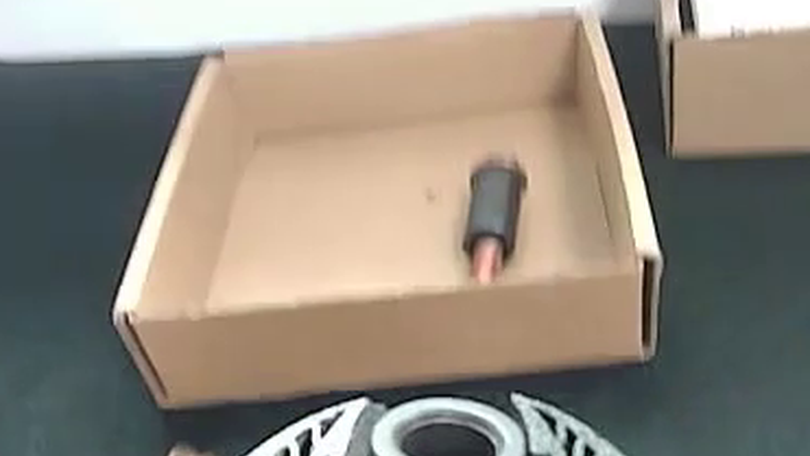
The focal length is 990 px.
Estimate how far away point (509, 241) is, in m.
0.33
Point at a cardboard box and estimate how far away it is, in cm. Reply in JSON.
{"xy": [298, 262], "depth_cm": 35.6}
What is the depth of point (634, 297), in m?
0.28
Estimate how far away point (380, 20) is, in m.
0.47
